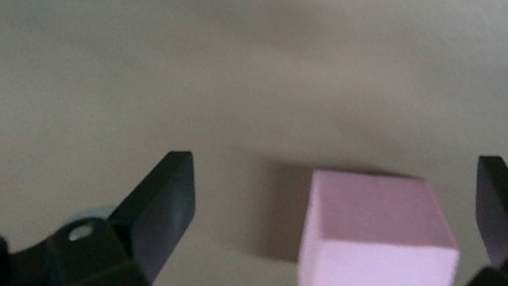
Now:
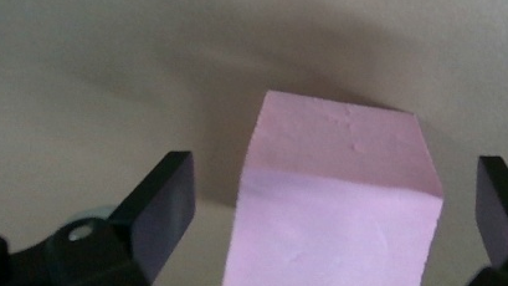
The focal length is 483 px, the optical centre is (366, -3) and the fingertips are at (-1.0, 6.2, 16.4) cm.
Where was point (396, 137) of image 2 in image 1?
[416, 202]
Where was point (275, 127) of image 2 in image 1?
[328, 203]
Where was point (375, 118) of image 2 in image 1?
[399, 188]
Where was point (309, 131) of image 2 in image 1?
[353, 203]
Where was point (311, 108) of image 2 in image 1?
[350, 184]
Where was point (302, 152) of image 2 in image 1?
[350, 222]
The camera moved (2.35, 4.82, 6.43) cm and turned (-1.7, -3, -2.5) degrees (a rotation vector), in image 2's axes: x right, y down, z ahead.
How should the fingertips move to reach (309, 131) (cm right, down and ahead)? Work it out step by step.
In image 1: (353, 203)
Lens distortion: small
Without the rotation = (353, 203) rotated by (1.7, 3, 2.5) degrees = (370, 186)
Shift in x = 370 - 309 = 61 px
Pixels from centre = 370 - 366 = 4 px
Depth = (focal length · move right - pixels from centre · move ahead) / shift = (483 · 2.35 - 4 · 6.43) / 61 = (1135.05 - 25.72) / 61 = 1109.33 / 61 = 18.2 cm
Right of the camera = (x - centre x) · depth / focal length = (309 - 366) · 18.2 / 483 = -2.1 cm
Down from the camera = (y - centre y) · depth / focal length = (131 - (-3)) · 18.2 / 483 = 5.0 cm
From the fingertips = (right, down, depth) - fingertips = (-2.1, 5.0, 18.2) - (-1.0, 6.2, 16.4) = (-1.1, -1.2, 1.8) cm
Would closing now pinch that exact spot? no
